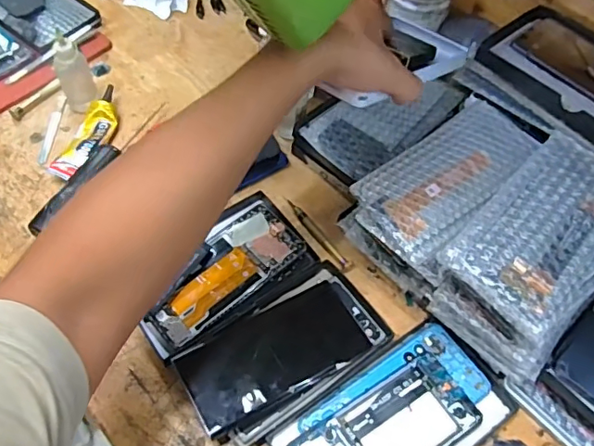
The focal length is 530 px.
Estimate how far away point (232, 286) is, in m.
0.509
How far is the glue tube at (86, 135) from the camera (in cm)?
60.9
